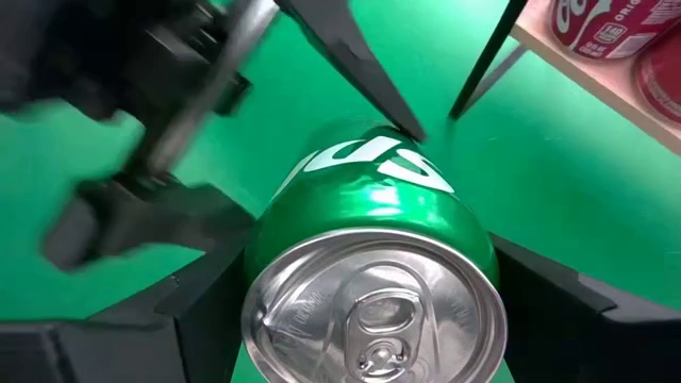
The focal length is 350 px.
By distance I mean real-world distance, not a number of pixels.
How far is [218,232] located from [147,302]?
0.08m

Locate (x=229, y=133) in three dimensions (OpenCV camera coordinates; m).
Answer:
(-0.125, -0.063, 0.393)

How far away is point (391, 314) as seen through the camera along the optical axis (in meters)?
0.07

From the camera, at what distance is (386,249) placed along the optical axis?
0.07m

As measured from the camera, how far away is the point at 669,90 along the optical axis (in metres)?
0.20

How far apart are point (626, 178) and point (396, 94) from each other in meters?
0.36

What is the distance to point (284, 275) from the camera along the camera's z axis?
73 mm

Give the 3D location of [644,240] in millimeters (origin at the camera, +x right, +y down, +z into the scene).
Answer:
(302, 51, 338)

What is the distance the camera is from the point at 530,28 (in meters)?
0.24

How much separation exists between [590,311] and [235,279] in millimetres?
73

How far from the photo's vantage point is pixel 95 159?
1.284 feet

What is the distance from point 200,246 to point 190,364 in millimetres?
88

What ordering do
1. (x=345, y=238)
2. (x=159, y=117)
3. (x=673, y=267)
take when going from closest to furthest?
(x=345, y=238) → (x=159, y=117) → (x=673, y=267)

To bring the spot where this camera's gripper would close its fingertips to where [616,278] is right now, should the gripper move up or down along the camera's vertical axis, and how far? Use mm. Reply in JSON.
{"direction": "down", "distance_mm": 68}

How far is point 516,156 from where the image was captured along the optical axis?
368mm

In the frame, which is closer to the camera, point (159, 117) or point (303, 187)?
point (303, 187)

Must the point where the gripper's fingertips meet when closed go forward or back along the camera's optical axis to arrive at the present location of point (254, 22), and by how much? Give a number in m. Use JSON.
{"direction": "forward", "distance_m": 0.025}

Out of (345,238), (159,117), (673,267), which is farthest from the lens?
(673,267)

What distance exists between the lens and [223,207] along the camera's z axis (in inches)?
6.27

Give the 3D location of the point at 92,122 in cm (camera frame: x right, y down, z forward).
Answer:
(-29.3, -7.8, 40.5)

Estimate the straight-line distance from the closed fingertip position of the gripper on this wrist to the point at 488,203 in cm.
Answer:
28.5

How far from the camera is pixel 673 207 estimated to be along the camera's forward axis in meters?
0.35

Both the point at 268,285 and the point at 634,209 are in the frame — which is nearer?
the point at 268,285

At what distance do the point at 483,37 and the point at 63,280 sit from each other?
54.0 centimetres

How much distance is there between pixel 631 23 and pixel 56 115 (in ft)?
1.80

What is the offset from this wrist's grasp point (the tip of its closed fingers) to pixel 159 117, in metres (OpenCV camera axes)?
(-0.081, -0.046, 0.025)

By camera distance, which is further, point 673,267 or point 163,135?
point 673,267
